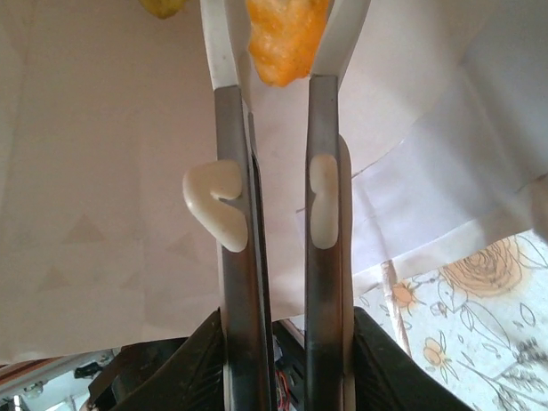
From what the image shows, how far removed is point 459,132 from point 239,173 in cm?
11.1

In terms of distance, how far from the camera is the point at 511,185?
136mm

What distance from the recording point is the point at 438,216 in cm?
16.6

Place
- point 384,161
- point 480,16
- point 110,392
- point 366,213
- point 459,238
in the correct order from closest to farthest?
point 480,16 < point 459,238 < point 384,161 < point 366,213 < point 110,392

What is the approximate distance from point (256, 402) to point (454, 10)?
155 mm

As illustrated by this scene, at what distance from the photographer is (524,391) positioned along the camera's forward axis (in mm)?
154

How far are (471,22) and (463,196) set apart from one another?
7.0 centimetres

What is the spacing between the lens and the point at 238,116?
8.9cm

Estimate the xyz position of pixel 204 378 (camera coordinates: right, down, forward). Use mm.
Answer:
(-13, 33, 65)

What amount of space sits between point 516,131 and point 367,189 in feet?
0.265

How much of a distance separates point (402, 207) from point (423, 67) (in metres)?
0.069

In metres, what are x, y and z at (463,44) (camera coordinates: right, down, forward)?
(0.076, -0.064, 0.136)

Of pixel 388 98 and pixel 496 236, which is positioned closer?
pixel 496 236

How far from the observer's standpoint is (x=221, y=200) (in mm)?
82

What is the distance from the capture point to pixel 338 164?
0.081 meters

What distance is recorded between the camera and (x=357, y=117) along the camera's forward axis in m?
0.189

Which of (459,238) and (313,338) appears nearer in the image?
(313,338)

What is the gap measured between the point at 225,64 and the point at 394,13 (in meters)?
0.104

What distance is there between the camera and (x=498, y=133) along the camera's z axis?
13.5 centimetres

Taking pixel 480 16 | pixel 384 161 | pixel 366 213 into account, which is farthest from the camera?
pixel 366 213

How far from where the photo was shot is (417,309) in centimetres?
19.1

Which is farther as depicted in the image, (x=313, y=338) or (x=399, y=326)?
(x=399, y=326)

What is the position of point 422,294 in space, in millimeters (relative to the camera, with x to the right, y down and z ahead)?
(81, 48, 186)
